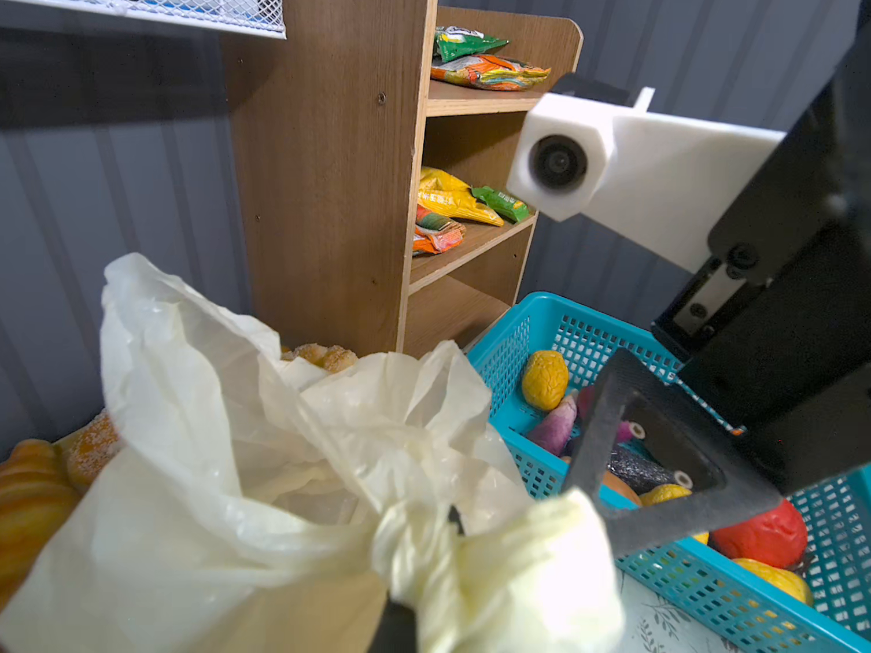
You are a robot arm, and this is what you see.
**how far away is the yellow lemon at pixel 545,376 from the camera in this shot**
Roughly 48.5 cm.

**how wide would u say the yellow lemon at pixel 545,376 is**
My estimate is 5.4 cm.

